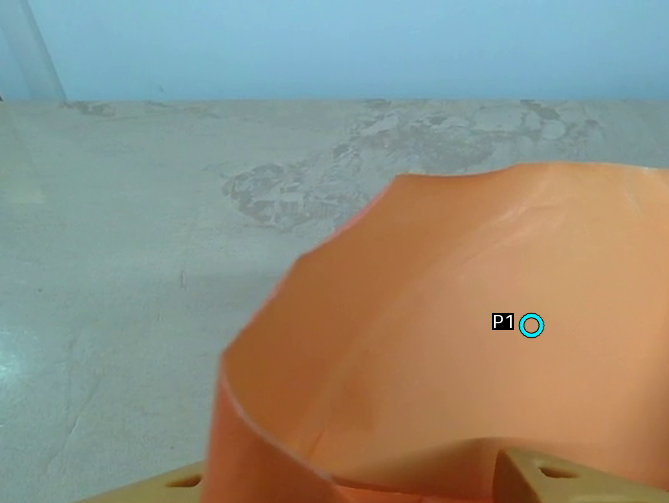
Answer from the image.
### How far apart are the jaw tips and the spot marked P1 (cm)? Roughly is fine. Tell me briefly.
It measures 4 cm.

